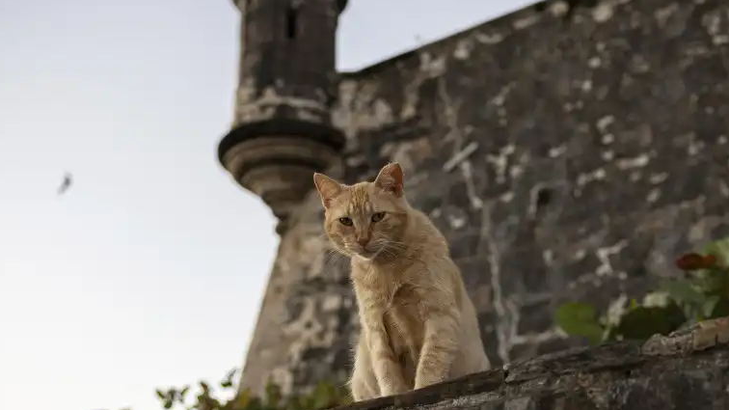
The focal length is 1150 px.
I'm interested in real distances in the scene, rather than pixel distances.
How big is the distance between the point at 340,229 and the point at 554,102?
5197 millimetres

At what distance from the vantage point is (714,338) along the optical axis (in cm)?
214

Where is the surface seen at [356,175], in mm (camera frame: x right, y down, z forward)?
(-66, -243, 9334)

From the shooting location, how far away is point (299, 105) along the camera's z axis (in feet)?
30.8

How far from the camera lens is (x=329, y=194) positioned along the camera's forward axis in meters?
3.63

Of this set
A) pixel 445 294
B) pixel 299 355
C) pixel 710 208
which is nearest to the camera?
pixel 445 294

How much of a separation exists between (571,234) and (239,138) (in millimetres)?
2893

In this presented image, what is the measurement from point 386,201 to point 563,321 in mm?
2156

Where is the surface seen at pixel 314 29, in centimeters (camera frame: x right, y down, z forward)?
(-42, -149, 974)

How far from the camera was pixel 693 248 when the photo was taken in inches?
290

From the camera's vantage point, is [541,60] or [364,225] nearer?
[364,225]

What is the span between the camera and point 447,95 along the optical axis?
909 centimetres

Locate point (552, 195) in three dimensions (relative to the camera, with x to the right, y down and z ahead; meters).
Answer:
(1.35, -0.07, 8.23)

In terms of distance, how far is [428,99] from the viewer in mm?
9204

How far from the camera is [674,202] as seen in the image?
761 centimetres

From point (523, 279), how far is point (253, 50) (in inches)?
125

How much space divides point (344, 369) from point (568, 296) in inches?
74.7

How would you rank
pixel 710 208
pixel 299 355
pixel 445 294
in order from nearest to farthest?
pixel 445 294 → pixel 710 208 → pixel 299 355

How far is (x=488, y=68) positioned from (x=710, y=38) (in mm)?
1796

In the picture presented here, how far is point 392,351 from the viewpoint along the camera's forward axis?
11.5 ft

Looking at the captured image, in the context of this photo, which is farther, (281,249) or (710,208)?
(281,249)

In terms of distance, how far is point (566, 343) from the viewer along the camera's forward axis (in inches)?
299

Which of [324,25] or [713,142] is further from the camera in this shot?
[324,25]
